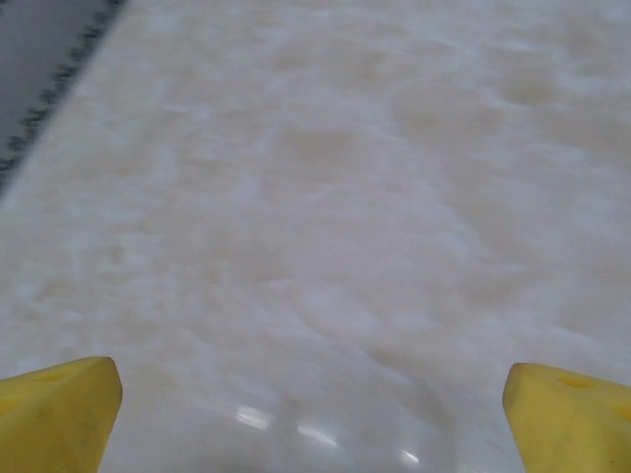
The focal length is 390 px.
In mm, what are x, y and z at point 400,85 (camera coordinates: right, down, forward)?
(66, -111, 278)

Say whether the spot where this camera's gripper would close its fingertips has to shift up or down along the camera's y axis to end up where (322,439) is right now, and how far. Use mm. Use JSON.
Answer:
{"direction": "down", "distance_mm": 62}

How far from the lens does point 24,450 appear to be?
0.065 metres

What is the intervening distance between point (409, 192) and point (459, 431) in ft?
0.435

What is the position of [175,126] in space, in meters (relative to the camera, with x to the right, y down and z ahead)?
(-0.101, -0.085, 0.290)

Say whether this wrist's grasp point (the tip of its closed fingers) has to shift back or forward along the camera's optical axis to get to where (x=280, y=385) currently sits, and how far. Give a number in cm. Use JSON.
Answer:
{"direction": "forward", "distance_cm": 10.6}

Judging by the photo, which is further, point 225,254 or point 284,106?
point 284,106

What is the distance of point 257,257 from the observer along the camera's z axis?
0.233 metres

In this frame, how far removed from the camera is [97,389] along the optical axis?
3.38 inches

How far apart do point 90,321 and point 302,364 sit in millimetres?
131

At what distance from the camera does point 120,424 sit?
7.94 inches

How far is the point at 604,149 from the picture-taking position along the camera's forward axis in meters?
0.234

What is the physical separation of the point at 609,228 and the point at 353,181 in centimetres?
14.6

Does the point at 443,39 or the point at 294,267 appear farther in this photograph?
the point at 443,39

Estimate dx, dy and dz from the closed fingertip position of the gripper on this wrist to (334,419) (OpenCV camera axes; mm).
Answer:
(12, 54, 96)

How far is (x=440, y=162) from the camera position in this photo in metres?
0.246

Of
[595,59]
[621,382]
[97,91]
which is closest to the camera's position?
[621,382]

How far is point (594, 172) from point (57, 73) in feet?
1.386

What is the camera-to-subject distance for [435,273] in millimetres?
215

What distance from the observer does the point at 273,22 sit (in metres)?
0.327

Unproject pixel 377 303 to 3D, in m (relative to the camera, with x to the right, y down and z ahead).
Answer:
(0.037, 0.034, 0.212)

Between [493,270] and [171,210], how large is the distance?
201mm

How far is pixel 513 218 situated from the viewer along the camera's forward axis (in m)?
0.222

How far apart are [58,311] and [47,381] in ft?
0.616

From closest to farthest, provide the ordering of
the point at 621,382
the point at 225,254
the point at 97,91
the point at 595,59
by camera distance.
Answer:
the point at 621,382, the point at 225,254, the point at 595,59, the point at 97,91

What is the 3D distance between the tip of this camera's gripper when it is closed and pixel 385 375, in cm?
11.4

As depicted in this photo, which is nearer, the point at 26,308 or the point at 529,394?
the point at 529,394
